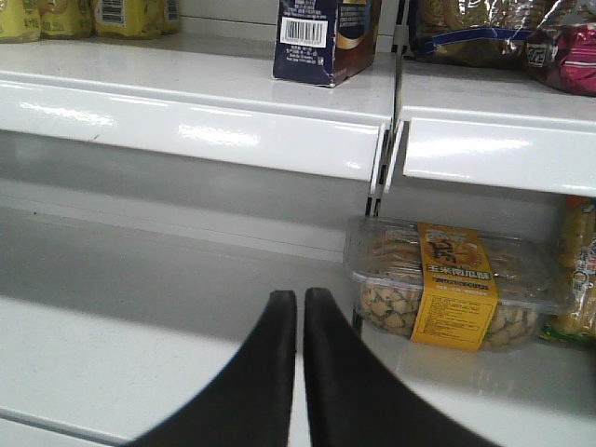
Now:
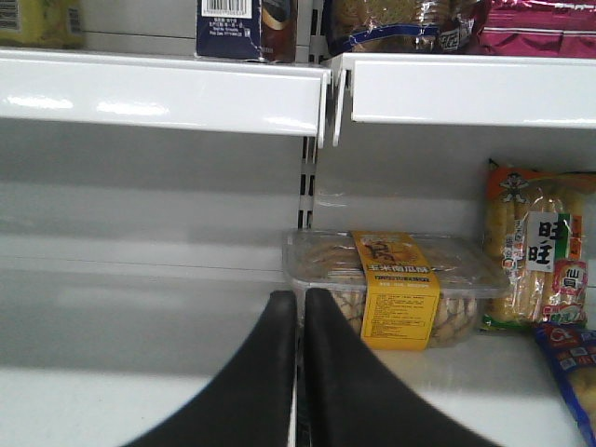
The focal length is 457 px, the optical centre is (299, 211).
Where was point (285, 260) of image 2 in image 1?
[347, 249]
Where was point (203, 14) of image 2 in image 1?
[281, 41]
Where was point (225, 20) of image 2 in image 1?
[301, 48]
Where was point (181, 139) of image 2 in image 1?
hidden
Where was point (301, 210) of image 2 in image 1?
[370, 198]
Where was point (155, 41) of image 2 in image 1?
[243, 27]
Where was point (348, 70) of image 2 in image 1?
[406, 121]
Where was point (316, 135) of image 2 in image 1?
[370, 180]
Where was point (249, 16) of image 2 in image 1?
[323, 45]
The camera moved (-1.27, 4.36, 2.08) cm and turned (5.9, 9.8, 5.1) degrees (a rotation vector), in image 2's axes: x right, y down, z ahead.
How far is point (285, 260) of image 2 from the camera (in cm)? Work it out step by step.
Match in image 1: (347, 249)
Lens distortion: small
Corrected for the turn = (347, 249) rotated by (-5.9, -9.8, -5.1) degrees = (274, 296)
Disparity in y = 296 − 260 = 36 px
Pixels from centre = 296 − 211 = 85 px
Depth = (focal length × move down − pixels from centre × move ahead) ÷ disparity = (457 × 4.36 − 85 × 2.08) ÷ 36 = (1992.52 − 176.8) ÷ 36 = 1815.72 ÷ 36 = 50.4 cm
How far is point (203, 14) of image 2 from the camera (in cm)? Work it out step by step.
Match in image 1: (281, 41)
Lens distortion: small
Corrected for the turn = (281, 41) rotated by (-5.9, -9.8, -5.1) degrees = (190, 95)
Disparity in y = 95 − 14 = 81 px
Pixels from centre = 95 − 211 = -116 px
Depth = (focal length × move down − pixels from centre × move ahead) ÷ disparity = (457 × 4.36 − (-116) × 2.08) ÷ 81 = (1992.52 − (-241.28)) ÷ 81 = 2233.8 ÷ 81 = 27.6 cm
